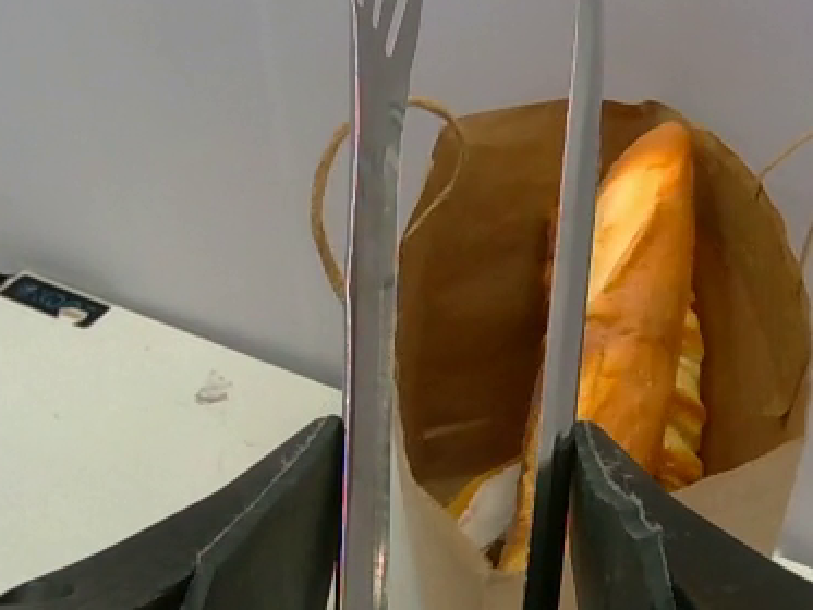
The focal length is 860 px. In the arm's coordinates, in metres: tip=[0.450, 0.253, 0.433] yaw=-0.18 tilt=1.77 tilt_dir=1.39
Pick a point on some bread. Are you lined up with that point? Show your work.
Bread: at (644, 345)
Where the gripper would land if lowered straight down: below the picture
Offset right in the picture ≈ 0.083 m
Offset up in the picture ≈ 0.214 m
Picture right, in the arm's axes = (cos(yaw), sin(yaw)) = (cos(-0.18), sin(-0.18)) = (0.984, -0.179)
Picture up, in the arm's axes = (-sin(yaw), cos(yaw)) = (0.179, 0.984)
Move = offset right · picture right + offset up · picture up = 0.083 · (0.984, -0.179) + 0.214 · (0.179, 0.984) = (0.120, 0.196) m
New position = tip + move = (0.450, 0.253) + (0.120, 0.196) = (0.570, 0.449) m
Distance to move = √(0.120² + 0.196²) = 0.230 m
Lined up (within 0.02 m)? 0.230 ≥ 0.02, so no
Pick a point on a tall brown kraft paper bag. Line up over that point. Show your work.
Tall brown kraft paper bag: at (474, 253)
Where the gripper would land if lowered straight down: below the picture
Offset right in the picture ≈ -0.001 m
Offset up in the picture ≈ 0.323 m
Picture right, in the arm's axes = (cos(yaw), sin(yaw)) = (cos(-0.18), sin(-0.18)) = (0.984, -0.179)
Picture up, in the arm's axes = (-sin(yaw), cos(yaw)) = (0.179, 0.984)
Move = offset right · picture right + offset up · picture up = -0.001 · (0.984, -0.179) + 0.323 · (0.179, 0.984) = (0.057, 0.318) m
New position = tip + move = (0.450, 0.253) + (0.057, 0.318) = (0.507, 0.571) m
Distance to move = √(0.057² + 0.318²) = 0.323 m
Lined up already (within 0.02 m)? 0.323 ≥ 0.02, so no
